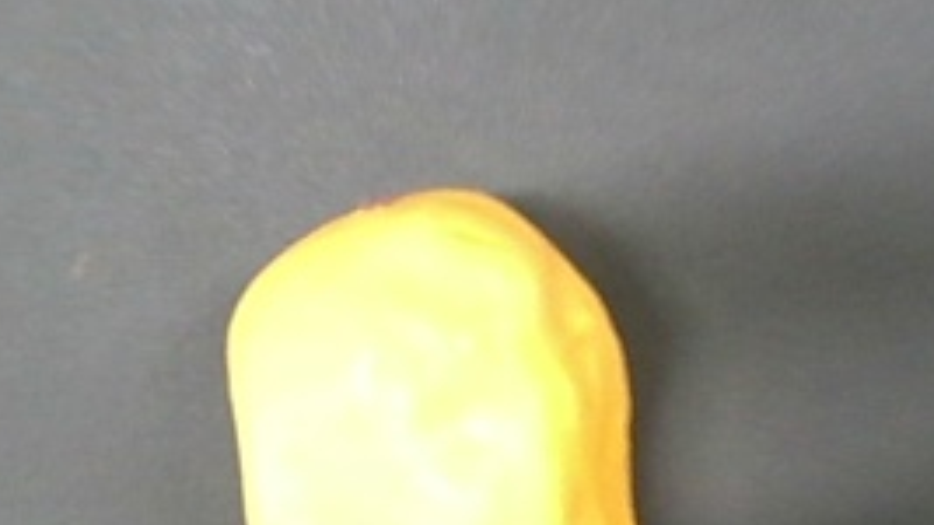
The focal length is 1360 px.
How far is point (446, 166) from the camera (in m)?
0.230
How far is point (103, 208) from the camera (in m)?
0.233
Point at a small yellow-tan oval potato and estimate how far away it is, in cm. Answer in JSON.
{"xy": [425, 362], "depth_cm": 19.1}
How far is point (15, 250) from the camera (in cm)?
23.4
